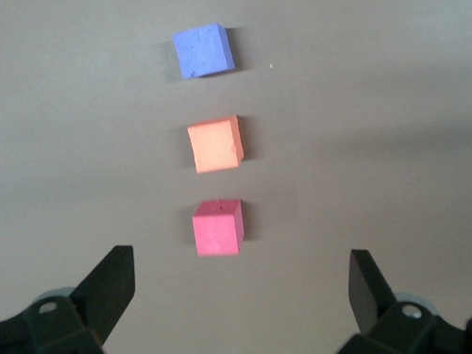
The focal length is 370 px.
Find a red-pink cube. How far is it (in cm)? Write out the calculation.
Position in the image: (217, 217)
Edge pixels: (216, 200), (220, 255)
Size in pixels = sqrt((220 - 216)^2 + (255 - 200)^2) = 55 px
Real size ≈ 8.2 cm
Depth = focal length * real size / size in pixels = 370 * 8.2 / 55 = 55.2 cm
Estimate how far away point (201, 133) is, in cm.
49.9
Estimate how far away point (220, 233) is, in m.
0.513
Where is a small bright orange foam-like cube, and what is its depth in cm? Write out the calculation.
Position in the image: (217, 146)
Edge pixels: (212, 121), (222, 169)
Size in pixels = sqrt((222 - 212)^2 + (169 - 121)^2) = 49 px
Real size ≈ 6.7 cm
Depth = focal length * real size / size in pixels = 370 * 6.7 / 49 = 50.6 cm
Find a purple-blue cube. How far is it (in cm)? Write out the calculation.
Position in the image: (202, 47)
Edge pixels: (197, 28), (209, 74)
Size in pixels = sqrt((209 - 197)^2 + (74 - 28)^2) = 48 px
Real size ≈ 5.9 cm
Depth = focal length * real size / size in pixels = 370 * 5.9 / 48 = 45.5 cm
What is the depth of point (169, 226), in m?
0.581
